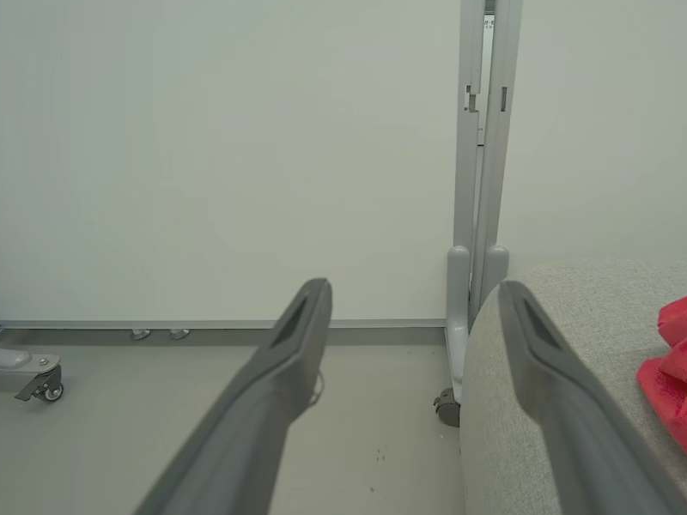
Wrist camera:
<question>In terms of depth, which comes first from the camera: the spot at (142, 36) or the spot at (482, 331)?</question>
<answer>The spot at (482, 331)</answer>
<question>What distance separates the spot at (320, 265) from the camera in m?</question>
<answer>Around 0.783 m</answer>
<question>What's the distance from my viewpoint to the spot at (337, 413) in m?</question>
<answer>Around 0.724 m</answer>
<question>At what distance from the camera does the spot at (604, 213) appear in m?</question>
<answer>Around 0.654 m</answer>
<question>Distance, the spot at (604, 213) to the spot at (337, 413) in m?</question>
<answer>Around 0.562 m</answer>
<question>distance from camera to the spot at (331, 231) in m?</question>
<answer>Around 0.749 m</answer>
<question>What's the depth of the spot at (545, 251) in this frame in m?</question>
<answer>Around 0.702 m</answer>
